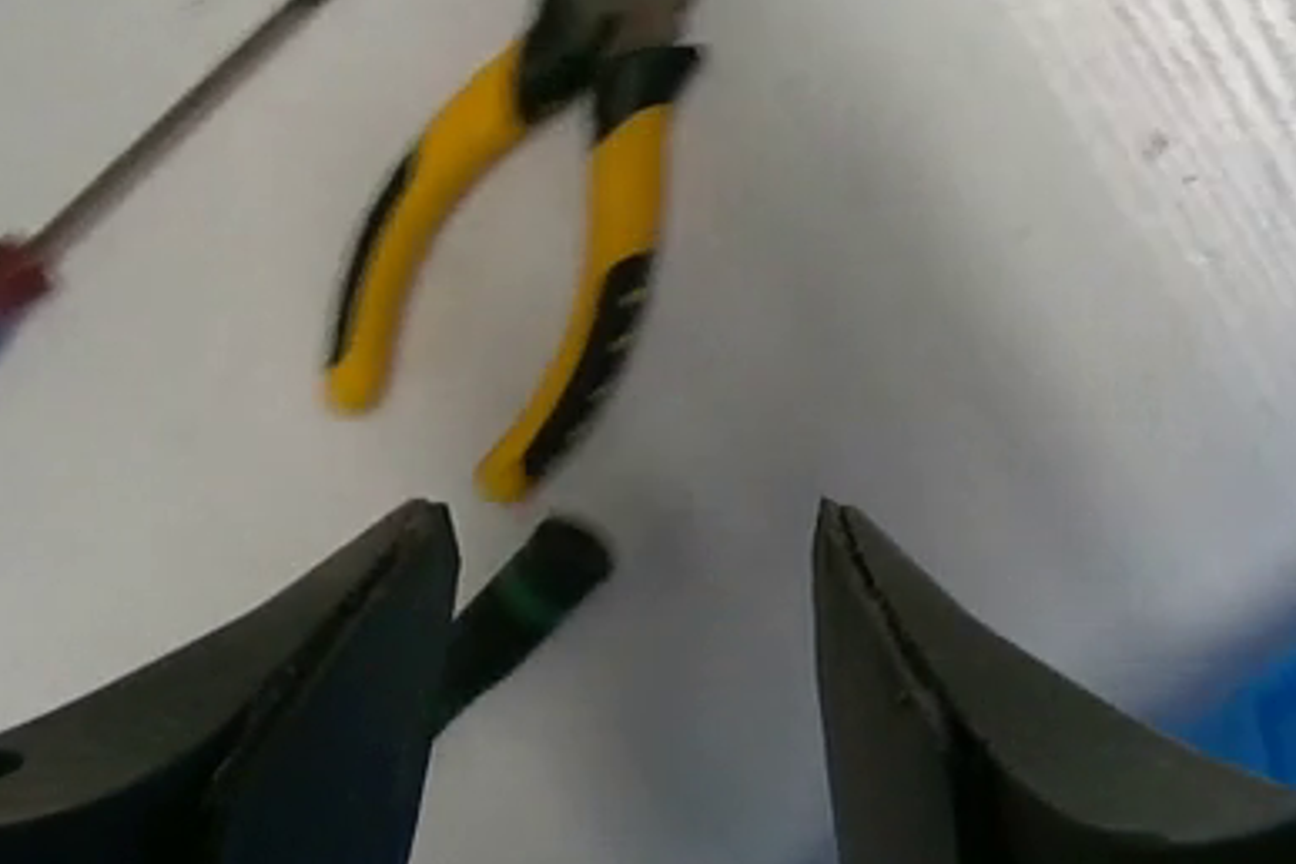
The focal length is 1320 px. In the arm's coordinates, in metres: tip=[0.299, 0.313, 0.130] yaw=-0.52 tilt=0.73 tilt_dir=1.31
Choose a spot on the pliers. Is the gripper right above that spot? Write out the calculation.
Pliers: pixel (607, 18)
Where the gripper would land: (785, 371)
Error right in the picture: about -0.032 m
Error up in the picture: about 0.066 m
Picture right, in the arm's axes = (cos(yaw), sin(yaw)) = (cos(-0.52), sin(-0.52)) = (0.868, -0.497)
Picture up, in the arm's axes = (-sin(yaw), cos(yaw)) = (0.497, 0.868)
Move = error right * picture right + error up * picture up = -0.032 * (0.868, -0.497) + 0.066 * (0.497, 0.868) = (0.005, 0.073) m
Target = tip + move = (0.299, 0.313) + (0.005, 0.073) = (0.304, 0.386) m
Distance to move = sqrt(0.005^2 + 0.073^2) = 0.073 m
Lined up (within 0.02 m)? 0.073 >= 0.02, so no
